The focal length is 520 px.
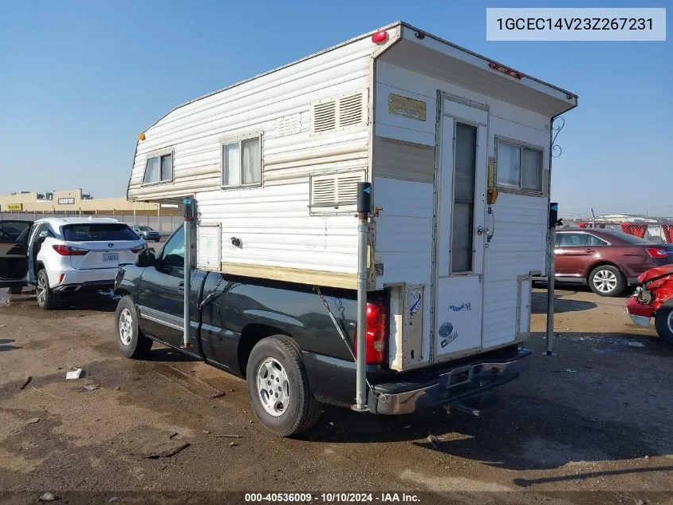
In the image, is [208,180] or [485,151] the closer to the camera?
[485,151]

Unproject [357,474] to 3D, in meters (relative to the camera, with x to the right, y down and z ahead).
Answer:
(0.15, 1.58, 3.70)

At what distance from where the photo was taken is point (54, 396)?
524 cm

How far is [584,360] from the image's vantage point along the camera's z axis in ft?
22.4

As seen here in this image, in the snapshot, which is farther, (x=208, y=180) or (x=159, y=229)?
(x=159, y=229)

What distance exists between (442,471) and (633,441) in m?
1.81

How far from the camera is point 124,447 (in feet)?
13.5

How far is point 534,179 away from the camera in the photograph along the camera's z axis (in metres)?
5.11

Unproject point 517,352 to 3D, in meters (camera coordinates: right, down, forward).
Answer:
(1.67, 0.92, 4.78)

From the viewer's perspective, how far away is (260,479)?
3.61 meters

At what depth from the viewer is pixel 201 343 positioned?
5214 mm

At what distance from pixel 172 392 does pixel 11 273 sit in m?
7.57

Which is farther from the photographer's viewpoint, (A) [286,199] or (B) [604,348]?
(B) [604,348]

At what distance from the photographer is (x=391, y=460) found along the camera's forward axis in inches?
155

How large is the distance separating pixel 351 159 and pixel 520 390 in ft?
11.3

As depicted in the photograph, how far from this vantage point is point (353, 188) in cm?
368

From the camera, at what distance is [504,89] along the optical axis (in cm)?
447

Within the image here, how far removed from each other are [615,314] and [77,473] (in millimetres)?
9340

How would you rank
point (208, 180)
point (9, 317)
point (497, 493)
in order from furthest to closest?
point (9, 317) > point (208, 180) > point (497, 493)

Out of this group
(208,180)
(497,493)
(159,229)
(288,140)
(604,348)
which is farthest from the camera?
(159,229)

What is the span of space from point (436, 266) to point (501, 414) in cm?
186

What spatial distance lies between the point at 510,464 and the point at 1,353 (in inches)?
255

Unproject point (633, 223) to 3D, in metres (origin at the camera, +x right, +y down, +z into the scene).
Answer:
(15.55, -1.51, 27.11)
